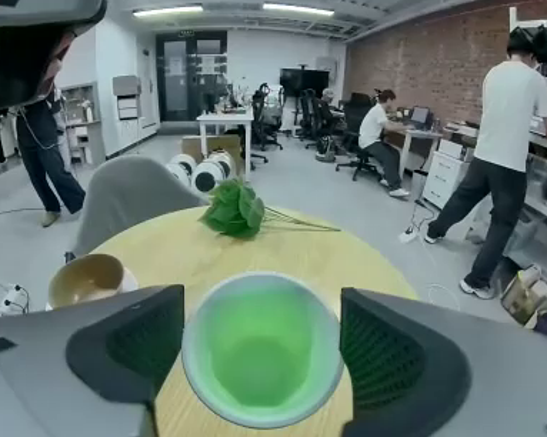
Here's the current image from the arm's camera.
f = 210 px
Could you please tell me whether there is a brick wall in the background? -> Yes, there is.
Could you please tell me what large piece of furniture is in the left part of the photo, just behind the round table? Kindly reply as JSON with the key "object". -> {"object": "chair"}
is the camera less than 4.8 m away from pixel column 379, row 117 -> yes
Pixel column 413, row 92 is how far from the camera? Tell me briefly. -> 2.63 m, roughly.
In terms of depth, which comes first from the camera: the tan ceramic bowl @ column 87, row 282 or pixel column 346, row 92? Tell me briefly. -> the tan ceramic bowl @ column 87, row 282
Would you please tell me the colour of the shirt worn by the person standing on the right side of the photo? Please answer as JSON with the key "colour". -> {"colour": "white"}
